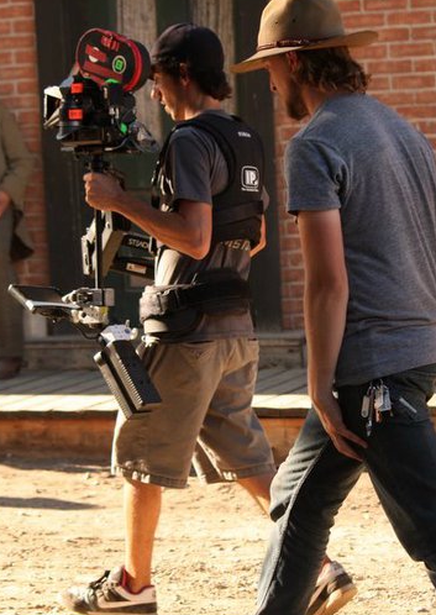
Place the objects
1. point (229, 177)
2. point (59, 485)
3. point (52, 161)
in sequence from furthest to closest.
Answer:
1. point (52, 161)
2. point (59, 485)
3. point (229, 177)

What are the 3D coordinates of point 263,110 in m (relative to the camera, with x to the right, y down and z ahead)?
(0.26, -1.14, 16.53)

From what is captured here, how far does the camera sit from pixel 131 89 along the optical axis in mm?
8863

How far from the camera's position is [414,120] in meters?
16.2

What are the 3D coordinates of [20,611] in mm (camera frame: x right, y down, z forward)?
(-676, 1041, 9774)

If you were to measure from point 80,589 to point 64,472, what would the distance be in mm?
4570

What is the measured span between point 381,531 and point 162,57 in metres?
3.44

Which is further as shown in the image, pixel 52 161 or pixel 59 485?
pixel 52 161

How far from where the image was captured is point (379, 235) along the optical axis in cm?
696

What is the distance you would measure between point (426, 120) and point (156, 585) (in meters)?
6.36

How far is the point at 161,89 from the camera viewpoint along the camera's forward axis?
9.05m

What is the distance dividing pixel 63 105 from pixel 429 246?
204 cm

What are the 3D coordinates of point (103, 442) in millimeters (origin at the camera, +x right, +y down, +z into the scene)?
(-578, 680, 14382)

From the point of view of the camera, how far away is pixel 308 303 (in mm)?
6911

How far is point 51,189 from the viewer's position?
669 inches

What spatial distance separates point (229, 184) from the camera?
8897 mm

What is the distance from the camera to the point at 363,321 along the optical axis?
6974mm

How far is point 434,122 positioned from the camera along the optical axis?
1622 centimetres

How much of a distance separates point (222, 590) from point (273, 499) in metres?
2.69

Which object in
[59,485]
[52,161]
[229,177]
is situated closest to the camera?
[229,177]

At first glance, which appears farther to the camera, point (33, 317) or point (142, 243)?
point (33, 317)

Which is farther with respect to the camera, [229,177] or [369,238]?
[229,177]

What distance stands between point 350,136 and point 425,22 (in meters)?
9.36
